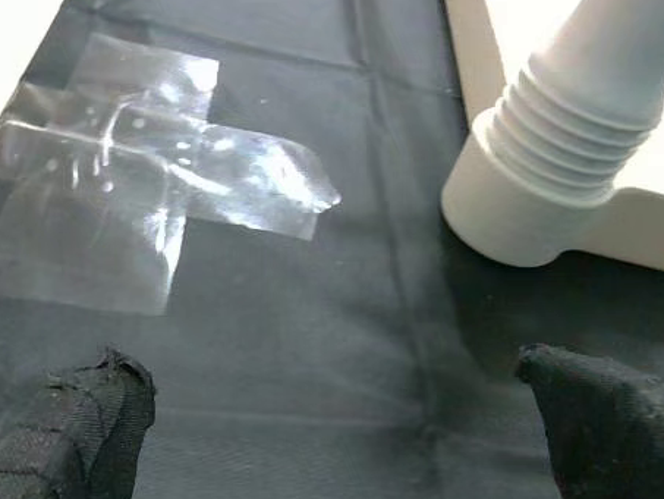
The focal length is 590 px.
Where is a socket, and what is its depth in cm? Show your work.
Location: (567, 143)
Endpoints: (531, 54), (651, 132)
Span in the image = √((651 − 531)² + (132 − 54)²) = 143 px
True span ≈ 4.6 cm
Depth = focal length × true span ÷ span in the image = 590 × 4.6 ÷ 143 = 19.0 cm
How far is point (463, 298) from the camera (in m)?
0.210
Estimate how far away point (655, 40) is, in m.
0.167
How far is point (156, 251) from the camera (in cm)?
19.1
